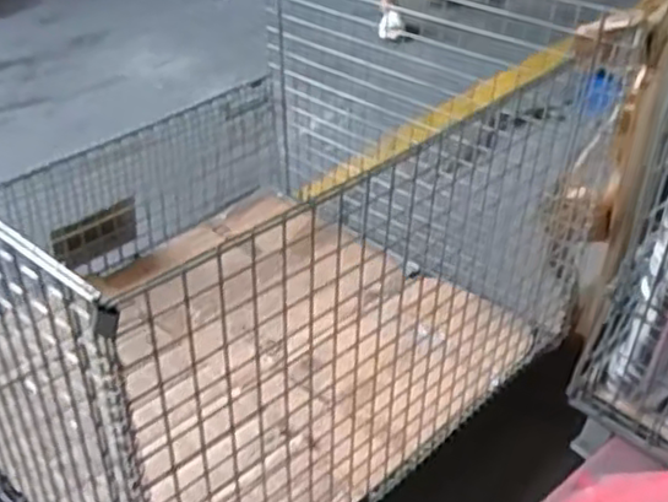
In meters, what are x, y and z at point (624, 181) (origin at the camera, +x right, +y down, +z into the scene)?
(0.604, -0.143, 1.763)

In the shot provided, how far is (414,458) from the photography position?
1604mm

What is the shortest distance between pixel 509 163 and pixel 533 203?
0.18 metres

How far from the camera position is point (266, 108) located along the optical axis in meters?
2.36

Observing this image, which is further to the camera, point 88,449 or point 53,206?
point 53,206

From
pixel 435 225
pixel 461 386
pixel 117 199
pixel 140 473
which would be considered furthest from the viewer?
pixel 117 199

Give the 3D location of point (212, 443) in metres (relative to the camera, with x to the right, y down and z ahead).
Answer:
(-0.164, 0.257, 1.058)

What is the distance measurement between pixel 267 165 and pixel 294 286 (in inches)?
56.85

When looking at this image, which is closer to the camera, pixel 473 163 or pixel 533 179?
pixel 473 163

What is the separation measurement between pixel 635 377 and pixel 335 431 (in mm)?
715

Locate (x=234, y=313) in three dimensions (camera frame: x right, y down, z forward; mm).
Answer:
(-125, 78, 993)

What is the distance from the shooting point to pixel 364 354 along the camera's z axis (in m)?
1.27

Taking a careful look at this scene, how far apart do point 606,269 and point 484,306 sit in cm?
47.3

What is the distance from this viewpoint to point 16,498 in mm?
1458

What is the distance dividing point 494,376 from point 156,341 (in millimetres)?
1029

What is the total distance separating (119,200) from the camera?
2.12 meters

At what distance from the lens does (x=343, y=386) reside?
4.139ft

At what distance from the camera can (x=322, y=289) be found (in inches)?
43.54

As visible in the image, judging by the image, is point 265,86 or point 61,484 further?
point 265,86

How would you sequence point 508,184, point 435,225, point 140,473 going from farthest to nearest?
1. point 508,184
2. point 435,225
3. point 140,473

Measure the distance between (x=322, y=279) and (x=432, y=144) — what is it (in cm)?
25.4

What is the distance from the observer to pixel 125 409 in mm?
918

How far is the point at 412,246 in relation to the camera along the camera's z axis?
124.4 centimetres
